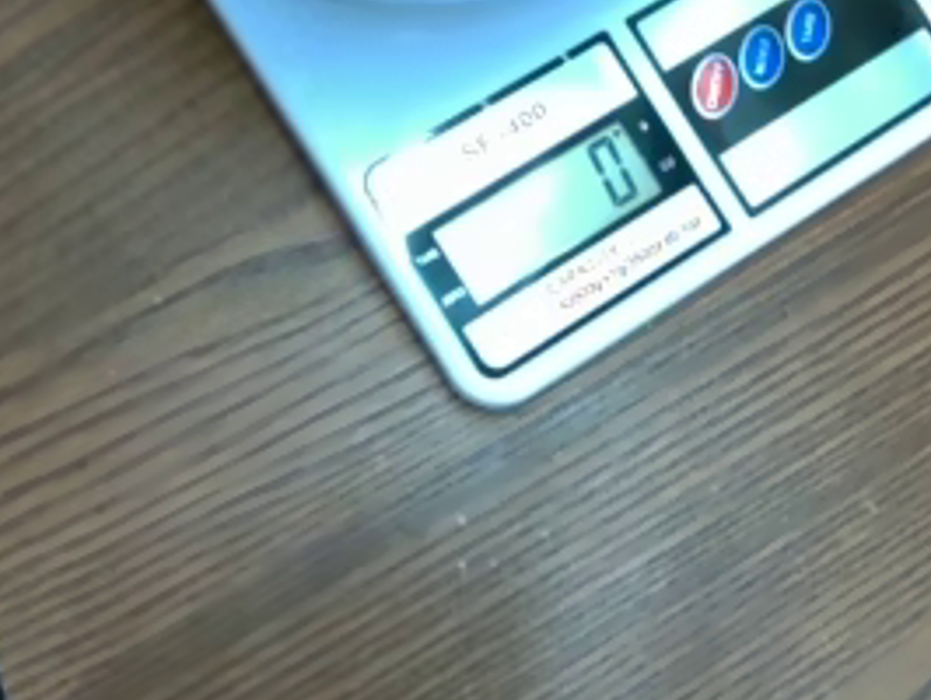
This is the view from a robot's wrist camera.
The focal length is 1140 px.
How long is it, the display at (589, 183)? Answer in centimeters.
Around 5.1 cm.
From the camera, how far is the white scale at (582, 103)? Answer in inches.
Around 10.4 in.
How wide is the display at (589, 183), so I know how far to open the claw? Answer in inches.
Around 0.8 in.
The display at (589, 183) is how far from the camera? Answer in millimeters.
Around 262 mm.
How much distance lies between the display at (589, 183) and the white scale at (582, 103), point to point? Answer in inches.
Around 0.7 in.
